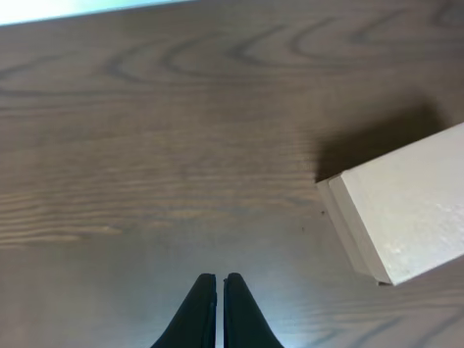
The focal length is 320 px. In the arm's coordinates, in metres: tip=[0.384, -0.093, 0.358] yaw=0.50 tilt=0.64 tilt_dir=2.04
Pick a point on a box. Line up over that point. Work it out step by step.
Box: pixel (434, 200)
Going straight down, the gripper lands at: (210, 247)
Gap right in the picture ≈ 0.260 m
Gap up in the picture ≈ 0.059 m
Picture right, in the arm's axes = (cos(yaw), sin(yaw)) = (cos(0.50), sin(0.50)) = (0.878, 0.479)
Picture up, in the arm's axes = (-sin(yaw), cos(yaw)) = (-0.479, 0.878)
Move = gap right × picture right + gap up × picture up = 0.260 × (0.878, 0.479) + 0.059 × (-0.479, 0.878) = (0.200, 0.176) m
New position = tip + move = (0.384, -0.093) + (0.200, 0.176) = (0.584, 0.083) m
Distance to move = √(0.200² + 0.176²) = 0.266 m
Lined up to begin with (within 0.02 m)? 0.266 ≥ 0.02, so no
